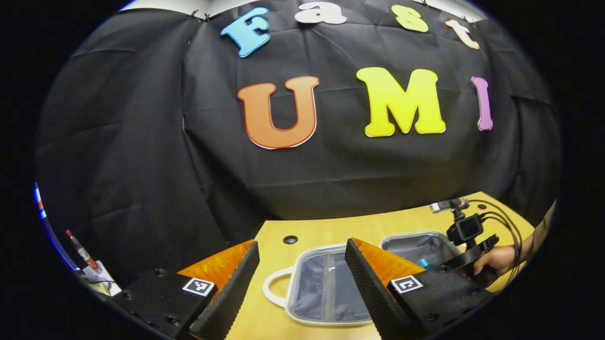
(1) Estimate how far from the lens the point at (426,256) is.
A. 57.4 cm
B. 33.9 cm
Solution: B
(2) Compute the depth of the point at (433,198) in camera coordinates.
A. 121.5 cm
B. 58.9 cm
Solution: B
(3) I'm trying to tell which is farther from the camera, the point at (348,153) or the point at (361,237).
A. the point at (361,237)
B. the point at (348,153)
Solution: B
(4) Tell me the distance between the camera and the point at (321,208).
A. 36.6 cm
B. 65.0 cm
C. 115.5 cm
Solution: B
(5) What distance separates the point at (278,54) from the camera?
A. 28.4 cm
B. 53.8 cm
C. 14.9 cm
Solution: B
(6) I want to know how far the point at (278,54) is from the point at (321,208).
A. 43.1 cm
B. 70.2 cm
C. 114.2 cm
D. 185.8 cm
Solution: B
